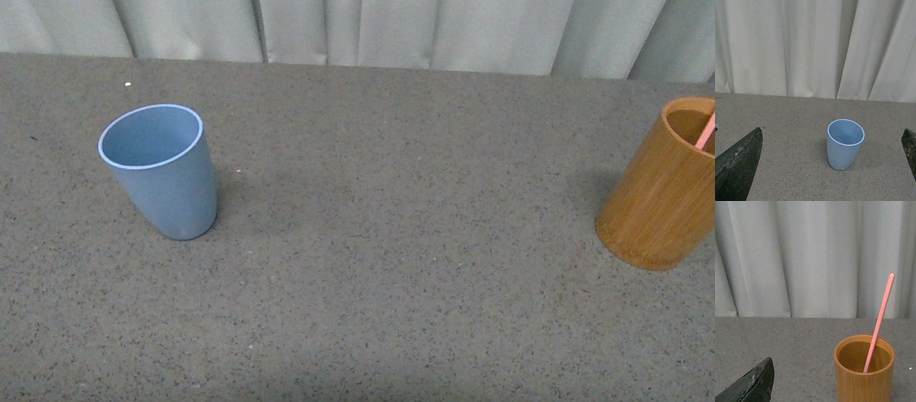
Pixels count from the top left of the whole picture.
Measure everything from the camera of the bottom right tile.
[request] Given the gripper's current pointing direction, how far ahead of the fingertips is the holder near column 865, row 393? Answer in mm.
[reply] 150
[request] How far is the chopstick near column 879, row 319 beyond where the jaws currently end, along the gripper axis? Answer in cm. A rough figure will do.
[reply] 23
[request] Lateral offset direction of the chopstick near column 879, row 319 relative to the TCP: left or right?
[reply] right
